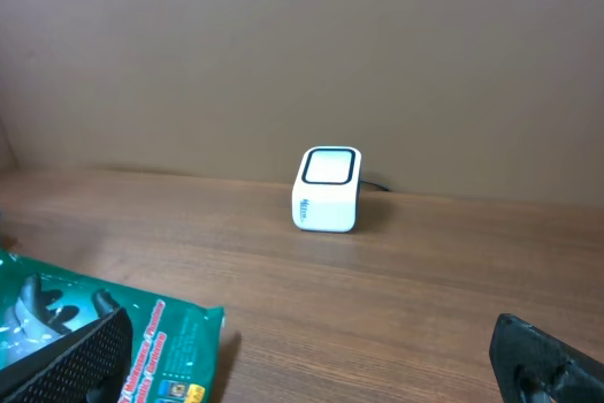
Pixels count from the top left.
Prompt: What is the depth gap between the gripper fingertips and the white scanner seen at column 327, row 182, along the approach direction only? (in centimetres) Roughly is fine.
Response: Around 41 centimetres forward.

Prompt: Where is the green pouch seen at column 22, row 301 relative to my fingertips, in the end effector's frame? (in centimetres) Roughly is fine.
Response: In gripper coordinates, the offset from the fingertips to the green pouch seen at column 22, row 301 is 22 centimetres to the left, 11 centimetres down and 14 centimetres forward.

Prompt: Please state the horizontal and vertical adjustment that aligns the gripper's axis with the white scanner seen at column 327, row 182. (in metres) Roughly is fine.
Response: Move the gripper 0.02 metres to the right and 0.13 metres down.

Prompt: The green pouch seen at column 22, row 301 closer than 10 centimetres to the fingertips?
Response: Nope

